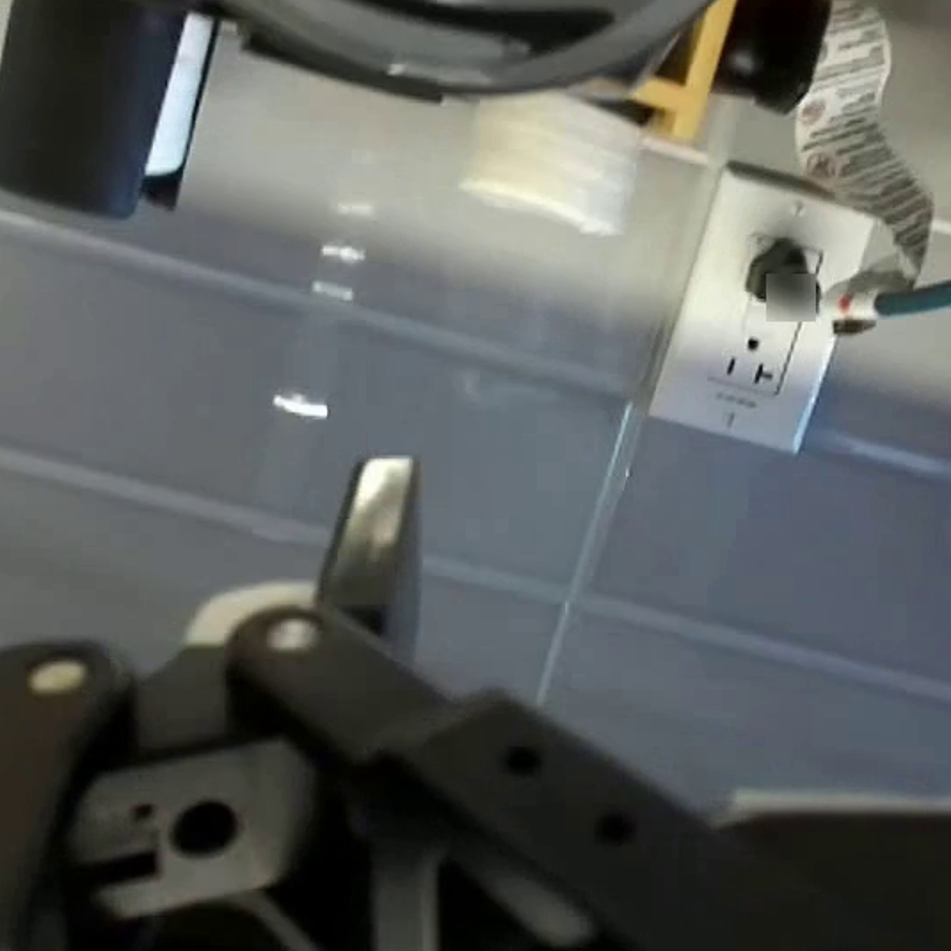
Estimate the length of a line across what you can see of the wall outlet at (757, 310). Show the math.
Physical span ≈ 6.6 cm
Edges: (686, 287), (833, 336)
Span in the image = √((833 − 686)² + (336 − 287)²) = 155 px
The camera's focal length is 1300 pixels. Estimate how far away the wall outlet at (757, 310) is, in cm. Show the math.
Depth = focal length × physical span / span in the image = 1300 × 6.6 / 155 = 55.4 cm
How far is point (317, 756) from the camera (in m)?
0.103
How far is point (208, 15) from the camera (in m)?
0.434
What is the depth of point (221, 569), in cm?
57.4
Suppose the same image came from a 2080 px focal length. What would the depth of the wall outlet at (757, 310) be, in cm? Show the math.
Depth = focal length × physical span / span in the image = 2080 × 6.6 / 155 = 88.6 cm
